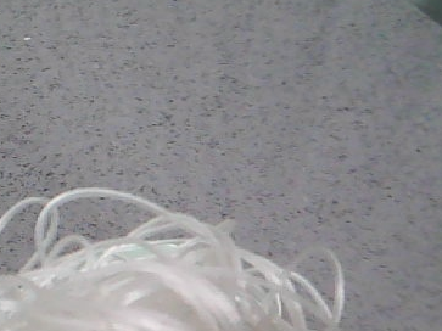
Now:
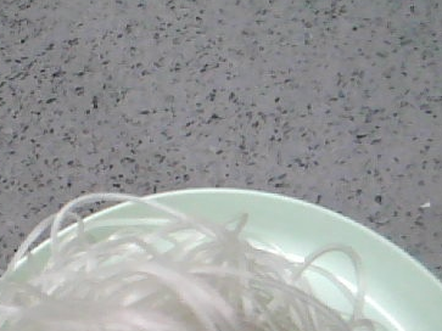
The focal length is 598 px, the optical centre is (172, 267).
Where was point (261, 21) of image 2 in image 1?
[167, 149]
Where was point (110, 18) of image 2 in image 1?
[79, 144]
